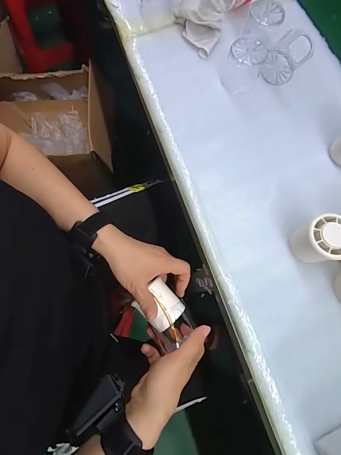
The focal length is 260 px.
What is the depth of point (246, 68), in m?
0.383
